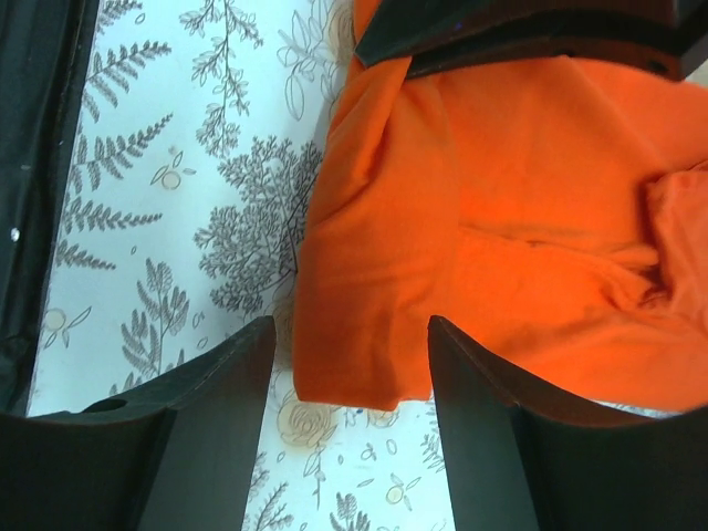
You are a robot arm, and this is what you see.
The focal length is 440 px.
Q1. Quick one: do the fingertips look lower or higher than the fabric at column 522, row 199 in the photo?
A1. lower

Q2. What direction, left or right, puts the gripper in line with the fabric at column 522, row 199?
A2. right

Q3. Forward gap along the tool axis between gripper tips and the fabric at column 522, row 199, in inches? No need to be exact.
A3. 4

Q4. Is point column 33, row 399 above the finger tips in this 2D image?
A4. no

